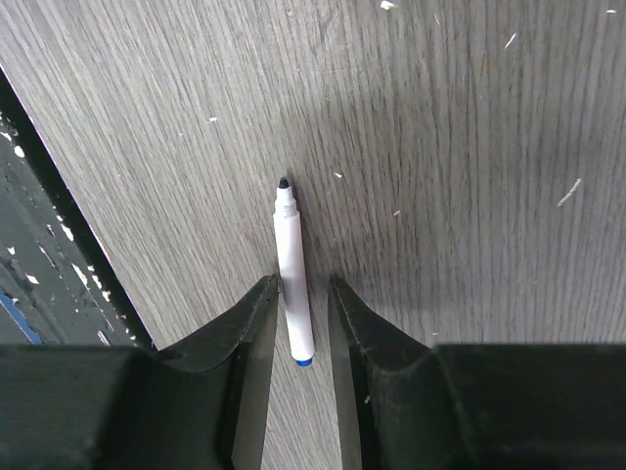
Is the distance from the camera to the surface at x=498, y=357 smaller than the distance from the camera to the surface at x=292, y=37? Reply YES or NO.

YES

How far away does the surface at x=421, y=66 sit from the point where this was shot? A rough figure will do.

Approx. 0.10 meters

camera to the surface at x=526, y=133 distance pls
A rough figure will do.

Approx. 0.11 meters

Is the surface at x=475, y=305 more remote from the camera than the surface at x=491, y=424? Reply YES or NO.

YES

